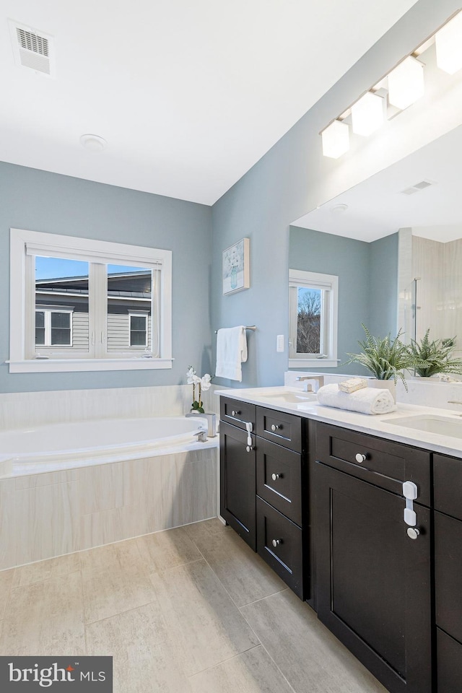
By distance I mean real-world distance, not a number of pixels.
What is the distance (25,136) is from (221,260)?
1653mm

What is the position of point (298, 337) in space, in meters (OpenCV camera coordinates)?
(0.42, -0.06, 2.18)

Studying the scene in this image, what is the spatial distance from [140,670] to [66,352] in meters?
2.29

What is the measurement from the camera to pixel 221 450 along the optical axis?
219 centimetres

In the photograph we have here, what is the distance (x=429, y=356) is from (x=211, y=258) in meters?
2.37

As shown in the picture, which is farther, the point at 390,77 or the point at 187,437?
the point at 187,437

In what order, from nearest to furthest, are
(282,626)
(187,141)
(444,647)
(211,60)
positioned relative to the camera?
(444,647) < (282,626) < (211,60) < (187,141)

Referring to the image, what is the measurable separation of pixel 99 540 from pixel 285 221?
225cm

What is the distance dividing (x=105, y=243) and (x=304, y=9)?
211 centimetres

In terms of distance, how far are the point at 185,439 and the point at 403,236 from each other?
1.80 metres

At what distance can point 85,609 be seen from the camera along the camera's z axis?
1529 mm

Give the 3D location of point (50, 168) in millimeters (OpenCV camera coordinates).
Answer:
(-1392, -1376, 2727)

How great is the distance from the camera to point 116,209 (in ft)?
9.94

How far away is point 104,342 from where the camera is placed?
10.1 feet

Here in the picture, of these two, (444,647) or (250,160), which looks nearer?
(444,647)

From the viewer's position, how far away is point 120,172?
9.16ft

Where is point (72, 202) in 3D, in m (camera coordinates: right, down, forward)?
(-1.29, -1.17, 2.87)

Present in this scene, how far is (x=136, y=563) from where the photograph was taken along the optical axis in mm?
1869

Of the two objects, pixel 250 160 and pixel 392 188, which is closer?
pixel 392 188

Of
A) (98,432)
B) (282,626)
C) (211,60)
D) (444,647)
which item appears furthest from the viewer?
(98,432)

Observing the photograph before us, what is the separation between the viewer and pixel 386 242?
164 centimetres

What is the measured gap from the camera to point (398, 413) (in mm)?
1400

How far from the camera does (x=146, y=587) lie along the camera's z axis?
5.49 feet
